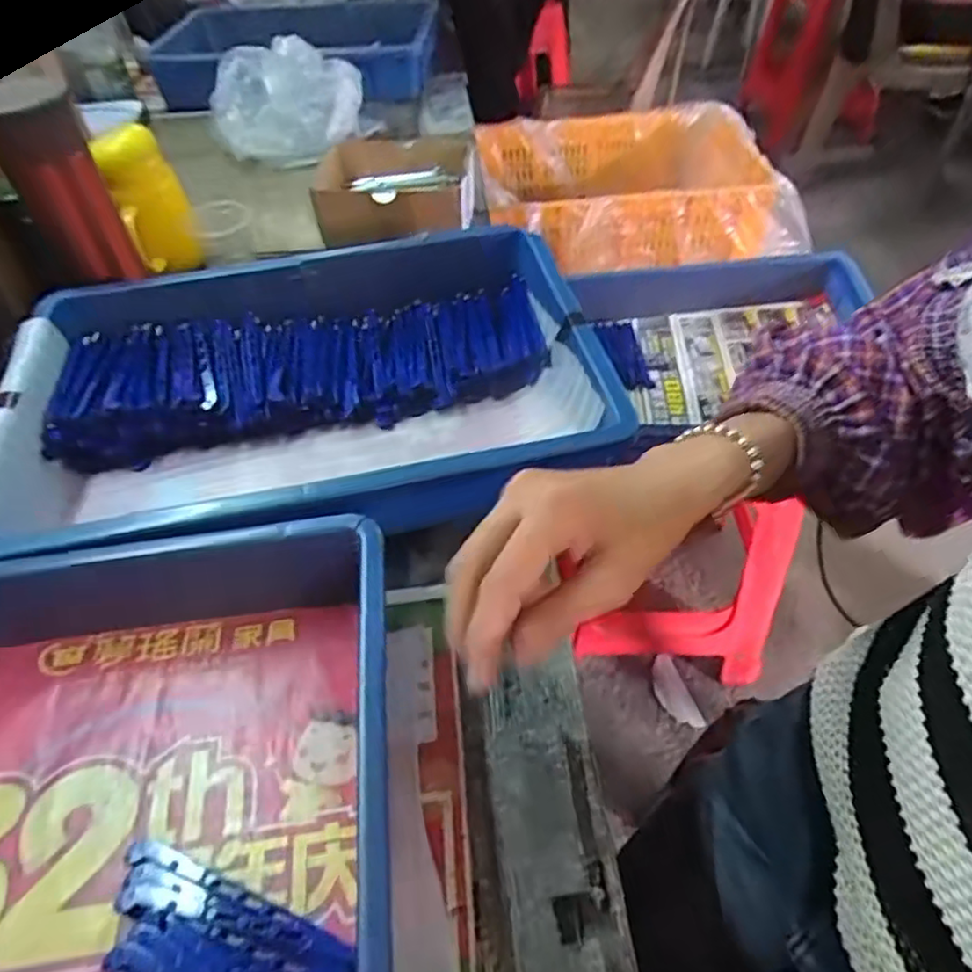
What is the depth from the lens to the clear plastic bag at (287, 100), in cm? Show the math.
Edge pixels: (209, 100), (362, 100)
Physical size parallel to the image plane ≈ 19.2 cm
Size in the image = 362 - 209 = 153 px
Focal length ≈ 650 px
Distance = focal length × physical size / size in the image = 650 × 19.2 / 153 = 81.6 cm
